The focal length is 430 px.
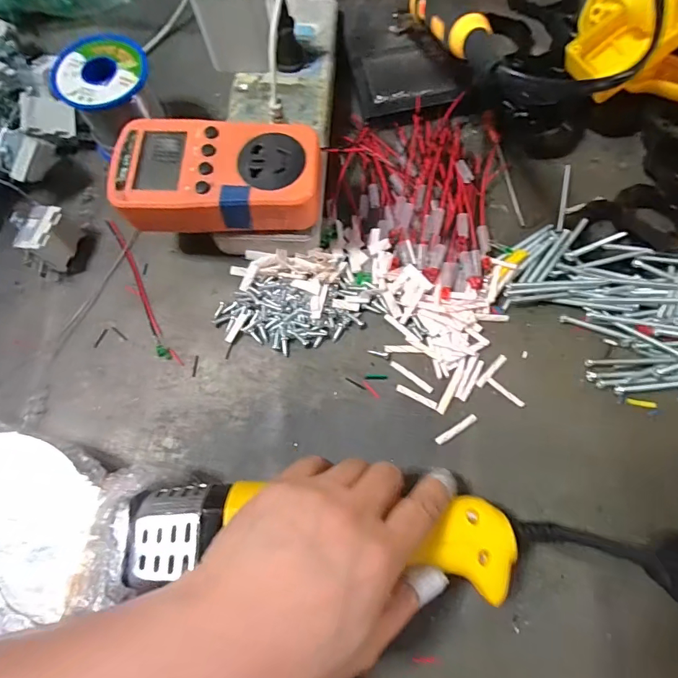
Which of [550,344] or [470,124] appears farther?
[470,124]

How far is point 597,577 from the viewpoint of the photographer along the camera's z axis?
0.25m

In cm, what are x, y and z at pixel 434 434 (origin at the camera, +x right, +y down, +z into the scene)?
(6.1, 6.1, 27.4)

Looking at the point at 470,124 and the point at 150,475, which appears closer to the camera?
the point at 150,475

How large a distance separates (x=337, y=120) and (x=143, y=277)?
7.76 inches

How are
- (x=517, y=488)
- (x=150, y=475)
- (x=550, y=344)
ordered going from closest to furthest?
(x=150, y=475) < (x=517, y=488) < (x=550, y=344)

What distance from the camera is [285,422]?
0.28 meters

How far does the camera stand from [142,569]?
212 millimetres

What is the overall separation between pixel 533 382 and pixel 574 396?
0.087ft

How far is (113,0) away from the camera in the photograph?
39.0 centimetres

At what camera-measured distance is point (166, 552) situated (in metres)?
0.21

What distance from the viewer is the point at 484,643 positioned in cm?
24.1

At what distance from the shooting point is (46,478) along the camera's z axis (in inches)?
9.31

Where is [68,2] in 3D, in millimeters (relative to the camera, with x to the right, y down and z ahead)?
(-242, -300, 384)

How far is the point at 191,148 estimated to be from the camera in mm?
267

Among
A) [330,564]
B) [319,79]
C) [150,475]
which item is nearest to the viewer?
[330,564]

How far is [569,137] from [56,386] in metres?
0.42

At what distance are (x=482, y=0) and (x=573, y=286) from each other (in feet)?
0.98

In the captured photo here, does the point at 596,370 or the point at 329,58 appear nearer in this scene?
the point at 596,370

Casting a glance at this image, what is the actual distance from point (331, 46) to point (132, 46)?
145 mm

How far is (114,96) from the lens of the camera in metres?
0.29

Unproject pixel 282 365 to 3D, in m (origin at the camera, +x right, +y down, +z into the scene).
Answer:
(-0.039, 0.018, 0.293)

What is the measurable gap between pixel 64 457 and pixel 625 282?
0.37 metres
